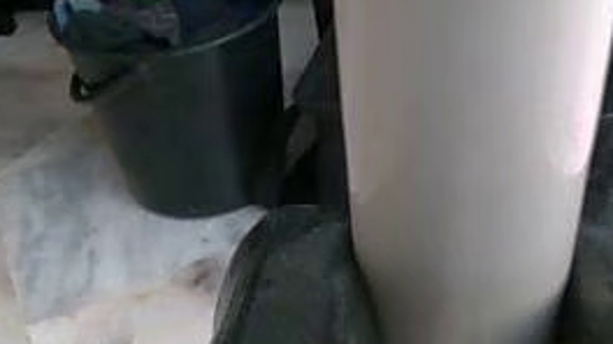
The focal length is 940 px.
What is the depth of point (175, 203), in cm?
116.1
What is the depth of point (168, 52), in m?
1.010
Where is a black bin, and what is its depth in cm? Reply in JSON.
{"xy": [189, 112], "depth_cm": 106.5}
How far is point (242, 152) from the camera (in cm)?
113.5
